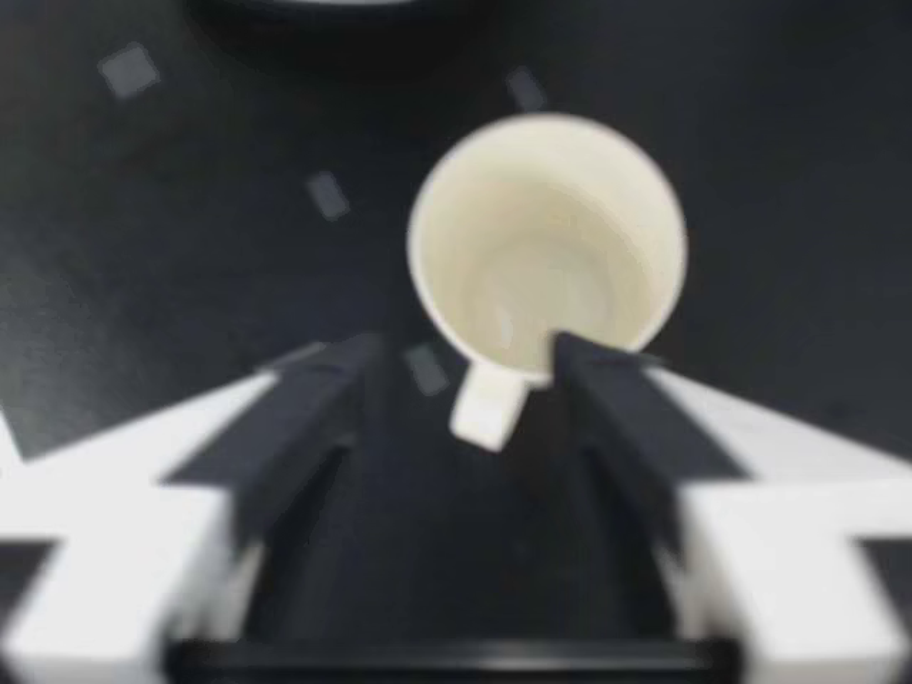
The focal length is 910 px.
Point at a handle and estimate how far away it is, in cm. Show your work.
Position in the image: (492, 392)
Edge pixels: (473, 444), (503, 369)
Size in pixels = sqrt((503 - 473)^2 + (444 - 369)^2) = 81 px
Physical size ≈ 2.4 cm
Depth = focal length * physical size / size in pixels = 910 * 2.4 / 81 = 27.0 cm
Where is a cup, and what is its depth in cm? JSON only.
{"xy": [546, 227], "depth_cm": 34.3}
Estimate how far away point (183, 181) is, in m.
0.36
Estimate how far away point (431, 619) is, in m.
0.33
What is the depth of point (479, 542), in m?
0.33
